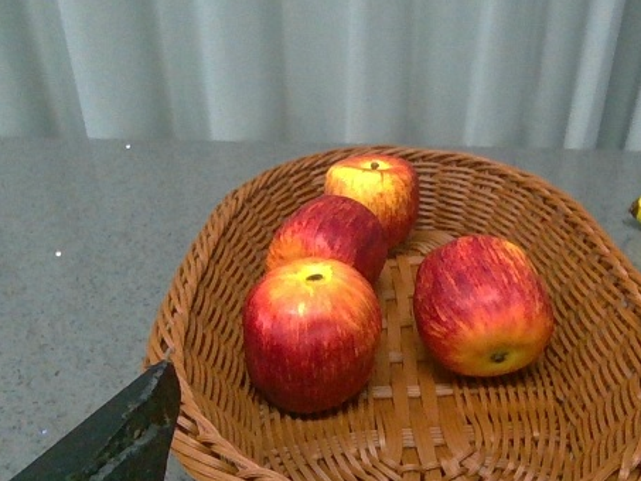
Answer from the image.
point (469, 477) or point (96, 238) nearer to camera point (469, 477)
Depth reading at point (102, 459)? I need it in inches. about 3.0 inches
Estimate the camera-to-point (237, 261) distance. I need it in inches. about 13.7 inches
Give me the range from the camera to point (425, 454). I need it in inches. about 9.9 inches
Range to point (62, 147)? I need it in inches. about 26.9 inches
